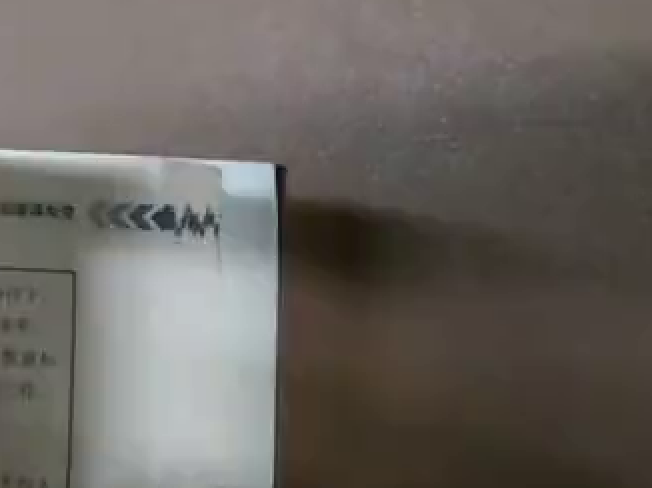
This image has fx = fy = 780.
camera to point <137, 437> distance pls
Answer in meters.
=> 0.143 meters.
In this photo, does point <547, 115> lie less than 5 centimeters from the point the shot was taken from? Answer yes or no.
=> No.
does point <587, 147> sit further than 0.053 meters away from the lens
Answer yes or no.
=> Yes.
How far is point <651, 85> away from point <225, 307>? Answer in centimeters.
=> 7.6 centimeters.
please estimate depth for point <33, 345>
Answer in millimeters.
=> 141 millimeters.
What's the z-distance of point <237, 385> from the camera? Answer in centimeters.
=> 14.0 centimeters.
